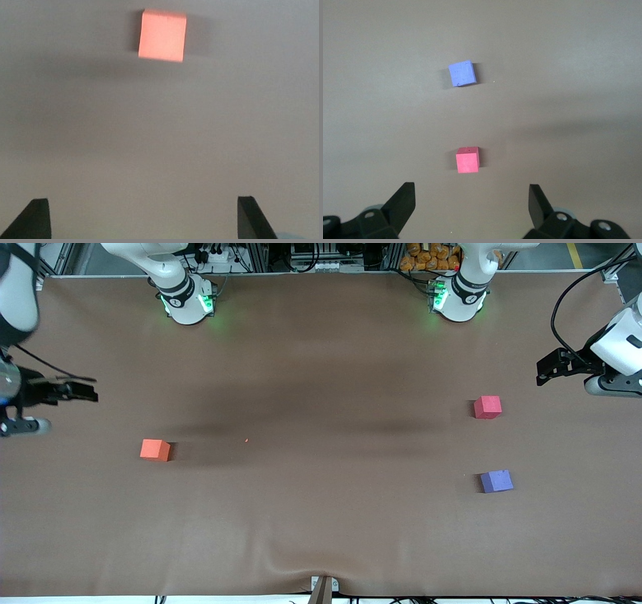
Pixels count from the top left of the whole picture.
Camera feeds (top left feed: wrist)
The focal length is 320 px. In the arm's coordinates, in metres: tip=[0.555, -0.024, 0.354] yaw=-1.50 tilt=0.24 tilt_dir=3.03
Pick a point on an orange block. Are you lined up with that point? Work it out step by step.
Orange block: pixel (162, 36)
Where the gripper would land: (164, 54)
Gap right in the picture ≈ -0.003 m
Gap up in the picture ≈ 0.024 m
Picture right, in the arm's axes = (cos(yaw), sin(yaw)) = (cos(-1.50), sin(-1.50)) = (0.071, -0.997)
Picture up, in the arm's axes = (-sin(yaw), cos(yaw)) = (0.997, 0.071)
Move = gap right × picture right + gap up × picture up = -0.003 × (0.071, -0.997) + 0.024 × (0.997, 0.071) = (0.024, 0.005) m
New position = tip + move = (0.555, -0.024) + (0.024, 0.005) = (0.579, -0.019) m
Length of the move = √(0.024² + 0.005²) = 0.025 m
Lined up (within 0.02 m)? 0.025 ≥ 0.02, so no
